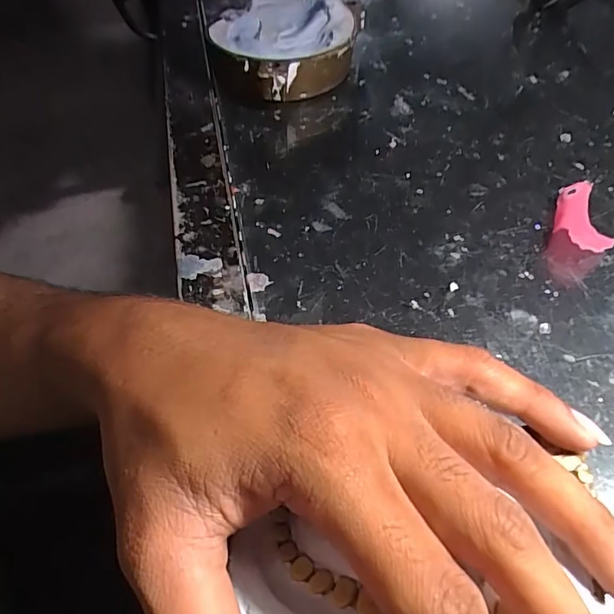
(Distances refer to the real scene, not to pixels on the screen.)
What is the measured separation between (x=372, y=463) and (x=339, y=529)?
0.02 metres

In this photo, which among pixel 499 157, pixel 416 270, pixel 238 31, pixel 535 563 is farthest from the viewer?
pixel 238 31

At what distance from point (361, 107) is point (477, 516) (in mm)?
268

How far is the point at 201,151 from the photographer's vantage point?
11.84 inches

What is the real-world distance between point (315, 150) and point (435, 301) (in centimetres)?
13.1

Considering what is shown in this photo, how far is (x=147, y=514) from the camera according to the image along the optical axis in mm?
122

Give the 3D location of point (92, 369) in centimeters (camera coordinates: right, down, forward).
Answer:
(-6.9, 2.0, 15.7)

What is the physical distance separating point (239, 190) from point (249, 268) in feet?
0.19

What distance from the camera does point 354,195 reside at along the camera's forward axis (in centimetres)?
27.1

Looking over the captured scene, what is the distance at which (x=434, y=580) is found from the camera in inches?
4.23

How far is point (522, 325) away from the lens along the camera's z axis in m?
0.22

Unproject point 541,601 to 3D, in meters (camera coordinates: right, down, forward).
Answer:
(0.054, 0.067, 0.112)

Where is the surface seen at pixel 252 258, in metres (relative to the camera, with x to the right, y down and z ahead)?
(-0.027, -0.024, 0.243)

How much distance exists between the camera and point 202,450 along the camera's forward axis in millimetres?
122

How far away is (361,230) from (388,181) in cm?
4.3

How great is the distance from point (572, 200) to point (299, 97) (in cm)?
17.6

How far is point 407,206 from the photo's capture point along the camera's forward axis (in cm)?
26.7

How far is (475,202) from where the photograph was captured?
0.27 metres

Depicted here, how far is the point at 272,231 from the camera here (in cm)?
25.8

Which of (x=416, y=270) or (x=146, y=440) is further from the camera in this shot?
(x=416, y=270)

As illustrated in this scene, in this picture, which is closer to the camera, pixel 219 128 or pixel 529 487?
pixel 529 487

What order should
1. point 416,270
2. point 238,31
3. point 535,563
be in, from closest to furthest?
1. point 535,563
2. point 416,270
3. point 238,31

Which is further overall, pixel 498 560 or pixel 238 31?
pixel 238 31
